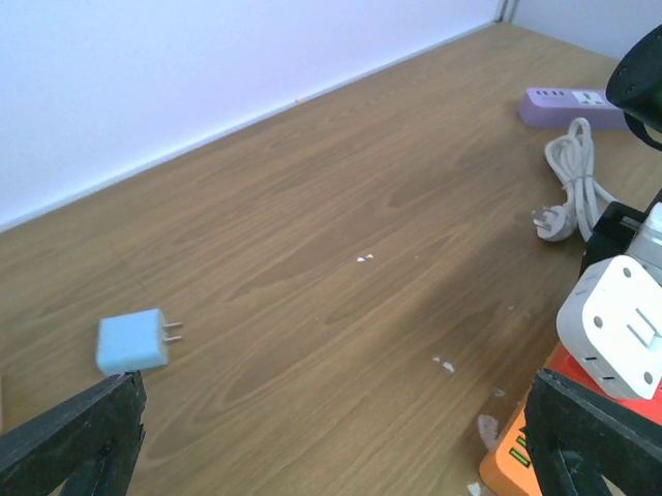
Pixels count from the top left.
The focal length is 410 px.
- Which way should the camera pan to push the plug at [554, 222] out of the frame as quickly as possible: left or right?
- left
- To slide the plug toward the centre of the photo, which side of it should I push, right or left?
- right
